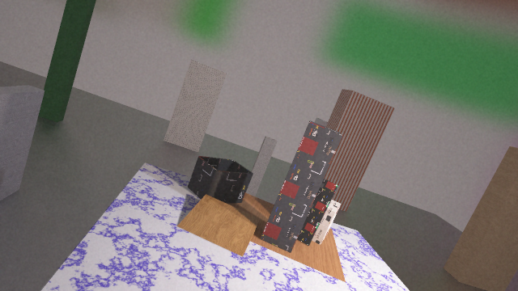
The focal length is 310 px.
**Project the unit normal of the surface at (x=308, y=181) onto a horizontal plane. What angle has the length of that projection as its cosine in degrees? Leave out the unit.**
0

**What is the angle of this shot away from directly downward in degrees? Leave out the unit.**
80

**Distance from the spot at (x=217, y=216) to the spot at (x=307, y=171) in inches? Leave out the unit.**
8.0

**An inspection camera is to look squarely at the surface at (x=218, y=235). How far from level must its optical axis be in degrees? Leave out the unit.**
79

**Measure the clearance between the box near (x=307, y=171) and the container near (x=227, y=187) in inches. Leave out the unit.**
4.1

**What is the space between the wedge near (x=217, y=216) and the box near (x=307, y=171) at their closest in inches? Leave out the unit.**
0.7

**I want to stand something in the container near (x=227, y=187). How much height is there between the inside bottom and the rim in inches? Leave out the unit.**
2.9

